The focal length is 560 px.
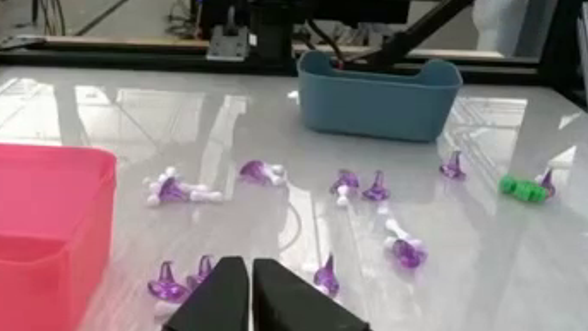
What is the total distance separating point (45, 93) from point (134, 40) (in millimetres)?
217

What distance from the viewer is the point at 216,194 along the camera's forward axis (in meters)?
0.431

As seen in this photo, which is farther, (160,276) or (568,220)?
(568,220)

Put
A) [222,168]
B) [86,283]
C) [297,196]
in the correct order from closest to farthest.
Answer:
[86,283]
[297,196]
[222,168]

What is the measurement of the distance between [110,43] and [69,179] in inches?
19.05

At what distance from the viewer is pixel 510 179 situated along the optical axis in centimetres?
49.3

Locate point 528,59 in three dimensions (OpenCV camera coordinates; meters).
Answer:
(0.310, -0.142, 0.816)

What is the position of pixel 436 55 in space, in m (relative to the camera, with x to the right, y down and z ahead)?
(0.191, -0.151, 0.816)

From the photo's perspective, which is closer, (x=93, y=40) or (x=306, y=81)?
(x=306, y=81)

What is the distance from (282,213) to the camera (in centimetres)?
42.1

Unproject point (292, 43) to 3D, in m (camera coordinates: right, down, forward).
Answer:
(-0.006, -0.170, 0.795)

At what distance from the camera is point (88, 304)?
305 millimetres

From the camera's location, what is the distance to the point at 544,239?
1.395 ft

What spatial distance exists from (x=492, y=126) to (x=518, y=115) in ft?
0.190

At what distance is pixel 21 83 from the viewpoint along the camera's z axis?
637mm

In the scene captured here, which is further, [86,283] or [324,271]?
[324,271]

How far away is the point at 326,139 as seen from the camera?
553 millimetres

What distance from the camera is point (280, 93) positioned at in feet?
2.197

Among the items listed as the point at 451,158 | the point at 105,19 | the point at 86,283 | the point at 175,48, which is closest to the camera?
the point at 86,283

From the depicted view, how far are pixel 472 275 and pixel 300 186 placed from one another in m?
0.149

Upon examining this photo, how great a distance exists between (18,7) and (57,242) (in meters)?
4.615

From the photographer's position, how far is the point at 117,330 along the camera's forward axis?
29.3cm

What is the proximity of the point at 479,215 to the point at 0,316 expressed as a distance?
34.5cm
